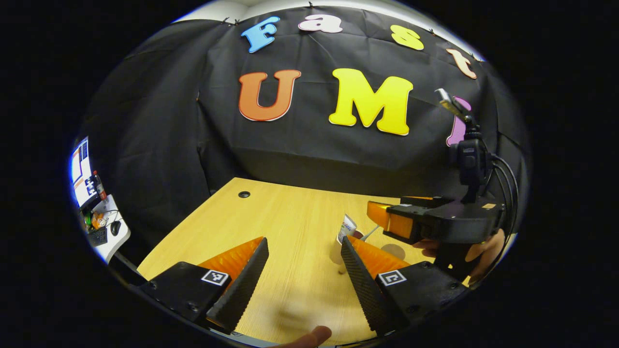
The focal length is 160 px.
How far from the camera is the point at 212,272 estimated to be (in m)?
0.06

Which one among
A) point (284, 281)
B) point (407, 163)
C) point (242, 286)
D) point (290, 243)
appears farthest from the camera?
point (407, 163)

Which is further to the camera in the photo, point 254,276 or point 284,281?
point 284,281

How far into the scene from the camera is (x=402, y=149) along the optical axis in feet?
1.82

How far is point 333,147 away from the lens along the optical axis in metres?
0.61

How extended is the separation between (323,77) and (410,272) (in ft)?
2.26

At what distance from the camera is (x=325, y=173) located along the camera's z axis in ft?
2.18

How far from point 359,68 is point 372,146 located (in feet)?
1.27

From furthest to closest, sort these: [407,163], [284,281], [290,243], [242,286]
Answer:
[407,163] → [290,243] → [284,281] → [242,286]

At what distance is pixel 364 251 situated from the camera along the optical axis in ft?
0.37

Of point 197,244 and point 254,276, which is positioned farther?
point 197,244

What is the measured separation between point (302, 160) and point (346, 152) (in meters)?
0.18

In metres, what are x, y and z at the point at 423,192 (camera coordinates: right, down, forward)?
(0.575, 0.085, 0.617)

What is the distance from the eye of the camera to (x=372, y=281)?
0.224 feet

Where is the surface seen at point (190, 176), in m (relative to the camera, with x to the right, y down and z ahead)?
(-0.587, -0.006, 0.606)

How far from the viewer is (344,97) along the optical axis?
1.706ft

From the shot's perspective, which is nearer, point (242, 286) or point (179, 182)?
point (242, 286)

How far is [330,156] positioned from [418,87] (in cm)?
55.5

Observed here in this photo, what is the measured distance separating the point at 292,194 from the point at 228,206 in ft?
0.93

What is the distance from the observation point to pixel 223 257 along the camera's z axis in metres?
0.09

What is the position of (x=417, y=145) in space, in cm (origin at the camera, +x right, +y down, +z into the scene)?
(46.4, -15.5, 52.7)

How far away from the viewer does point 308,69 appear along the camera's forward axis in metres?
0.50

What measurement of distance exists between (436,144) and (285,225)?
717 millimetres
